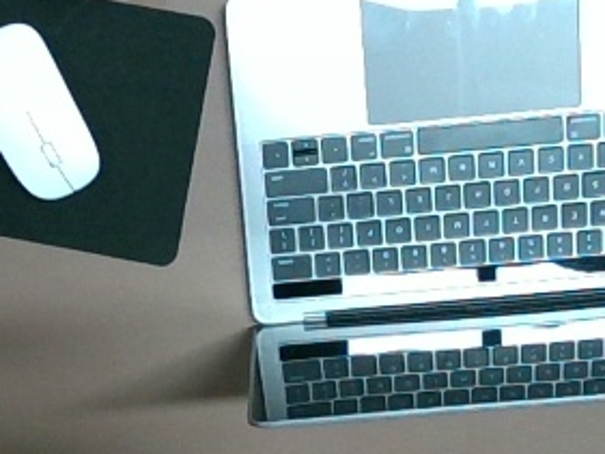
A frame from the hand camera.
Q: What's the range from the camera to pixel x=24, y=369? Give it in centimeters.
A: About 55.0 centimeters.
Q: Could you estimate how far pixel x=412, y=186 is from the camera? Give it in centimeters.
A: Depth: 54.9 centimeters.
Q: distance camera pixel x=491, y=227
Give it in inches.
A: Its depth is about 21.8 inches.
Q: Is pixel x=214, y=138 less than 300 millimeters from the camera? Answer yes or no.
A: no
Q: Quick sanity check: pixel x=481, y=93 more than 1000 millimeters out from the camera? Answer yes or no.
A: no
